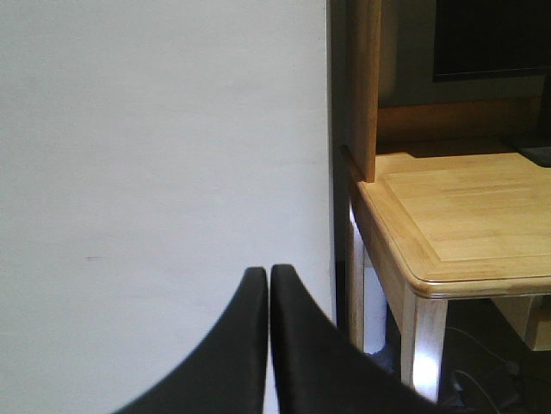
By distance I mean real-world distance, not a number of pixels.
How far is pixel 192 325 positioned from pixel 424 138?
2.105 ft

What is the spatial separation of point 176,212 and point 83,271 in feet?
0.753

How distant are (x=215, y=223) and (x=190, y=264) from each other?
103mm

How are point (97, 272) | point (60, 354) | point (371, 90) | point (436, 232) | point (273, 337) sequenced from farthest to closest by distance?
point (60, 354)
point (97, 272)
point (371, 90)
point (436, 232)
point (273, 337)

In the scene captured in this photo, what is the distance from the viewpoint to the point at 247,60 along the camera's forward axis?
687 mm

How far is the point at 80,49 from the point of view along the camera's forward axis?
0.681m

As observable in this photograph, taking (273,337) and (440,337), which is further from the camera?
(440,337)

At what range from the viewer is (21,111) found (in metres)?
0.719

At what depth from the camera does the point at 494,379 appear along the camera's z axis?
112.3 cm

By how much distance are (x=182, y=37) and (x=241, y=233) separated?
358 mm

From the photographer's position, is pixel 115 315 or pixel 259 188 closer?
pixel 259 188

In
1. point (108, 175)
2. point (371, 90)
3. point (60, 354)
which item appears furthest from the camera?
point (60, 354)

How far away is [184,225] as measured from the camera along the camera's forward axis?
0.801m

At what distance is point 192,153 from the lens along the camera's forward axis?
74.7cm

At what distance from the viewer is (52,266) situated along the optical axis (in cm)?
83.5

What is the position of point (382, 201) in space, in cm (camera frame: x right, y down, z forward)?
(18.2, 2.1, 67.4)

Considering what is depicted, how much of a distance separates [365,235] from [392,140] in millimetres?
297

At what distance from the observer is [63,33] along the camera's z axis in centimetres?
67.1

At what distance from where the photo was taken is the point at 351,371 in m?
0.069

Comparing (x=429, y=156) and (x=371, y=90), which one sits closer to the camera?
(x=371, y=90)

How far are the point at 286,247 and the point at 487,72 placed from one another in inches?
19.21

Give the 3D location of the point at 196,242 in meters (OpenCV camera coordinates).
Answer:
(-0.135, 0.105, 0.814)

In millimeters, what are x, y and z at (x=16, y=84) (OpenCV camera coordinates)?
(-409, -169, 701)
